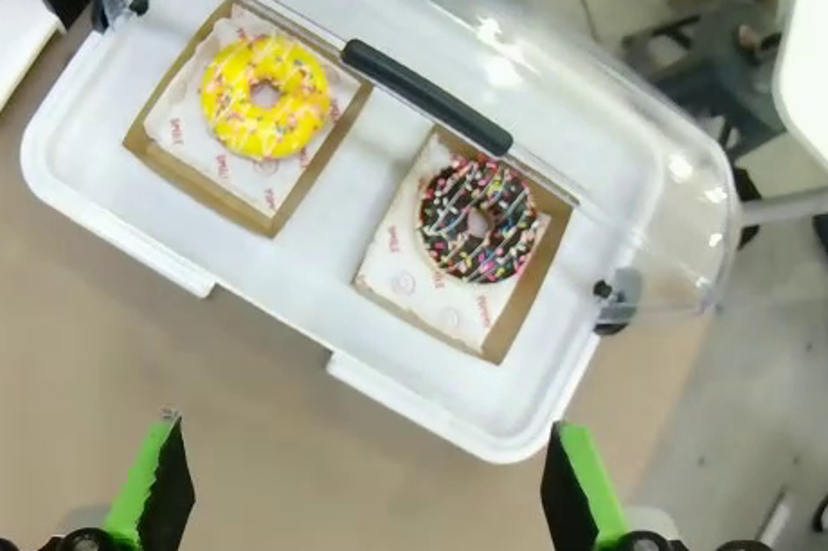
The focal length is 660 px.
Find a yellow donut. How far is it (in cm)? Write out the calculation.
Location: (254, 130)
Edges: (202, 97), (330, 97)
Apparent span = 330 - 202 = 128 px
Actual span ~ 9.2 cm
Distance from the camera = focal length * actual span / apparent span = 660 * 9.2 / 128 = 47.4 cm
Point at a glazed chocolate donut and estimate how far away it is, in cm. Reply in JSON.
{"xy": [476, 209], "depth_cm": 47.4}
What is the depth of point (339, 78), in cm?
47.8
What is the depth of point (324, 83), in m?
0.470
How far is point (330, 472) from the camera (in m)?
0.481
